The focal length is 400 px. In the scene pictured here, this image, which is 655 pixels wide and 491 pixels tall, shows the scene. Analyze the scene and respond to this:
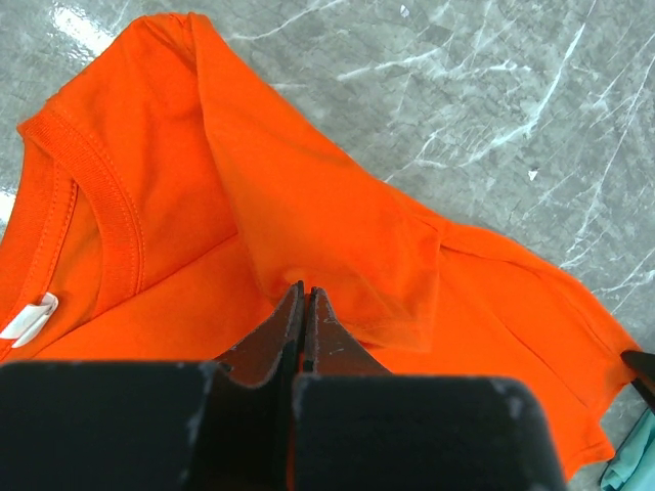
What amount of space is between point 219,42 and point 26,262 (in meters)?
0.16

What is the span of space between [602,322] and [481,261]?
19.1 cm

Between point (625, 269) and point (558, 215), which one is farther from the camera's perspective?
point (625, 269)

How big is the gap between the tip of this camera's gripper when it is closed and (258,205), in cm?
10.0

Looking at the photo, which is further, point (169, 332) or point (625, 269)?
point (625, 269)

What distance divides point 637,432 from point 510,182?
1.358 feet

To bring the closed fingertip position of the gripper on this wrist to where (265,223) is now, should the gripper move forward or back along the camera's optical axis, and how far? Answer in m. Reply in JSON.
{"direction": "forward", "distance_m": 0.085}

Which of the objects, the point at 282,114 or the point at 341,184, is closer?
the point at 282,114

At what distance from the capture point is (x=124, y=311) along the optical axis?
0.24m

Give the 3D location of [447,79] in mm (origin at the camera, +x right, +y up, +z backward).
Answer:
(90, 124, -293)

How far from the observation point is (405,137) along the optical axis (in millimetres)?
291

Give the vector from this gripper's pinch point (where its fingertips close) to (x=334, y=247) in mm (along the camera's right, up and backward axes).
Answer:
(11, 18, -107)

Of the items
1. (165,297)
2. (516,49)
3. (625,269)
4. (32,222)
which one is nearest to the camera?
(32,222)

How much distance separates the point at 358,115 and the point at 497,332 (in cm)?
23.7

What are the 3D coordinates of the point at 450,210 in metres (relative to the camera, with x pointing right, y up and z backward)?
(0.100, 0.031, -0.322)

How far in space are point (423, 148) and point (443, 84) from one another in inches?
1.91

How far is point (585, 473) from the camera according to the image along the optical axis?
496 millimetres

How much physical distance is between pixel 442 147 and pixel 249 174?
157 millimetres

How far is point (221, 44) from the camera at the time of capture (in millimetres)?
221

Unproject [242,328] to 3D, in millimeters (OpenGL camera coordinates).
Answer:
(-57, -55, -271)

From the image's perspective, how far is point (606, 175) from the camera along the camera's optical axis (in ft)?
1.25

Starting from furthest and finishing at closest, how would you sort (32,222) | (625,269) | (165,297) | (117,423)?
1. (625,269)
2. (165,297)
3. (32,222)
4. (117,423)

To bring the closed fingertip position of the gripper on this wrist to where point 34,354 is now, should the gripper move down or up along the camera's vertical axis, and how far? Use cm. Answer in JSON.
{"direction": "down", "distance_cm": 4.3}

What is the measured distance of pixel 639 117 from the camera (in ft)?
1.24

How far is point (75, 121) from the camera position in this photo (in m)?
0.20

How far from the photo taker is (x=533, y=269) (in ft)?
1.20

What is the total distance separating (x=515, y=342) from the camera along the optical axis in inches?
14.94
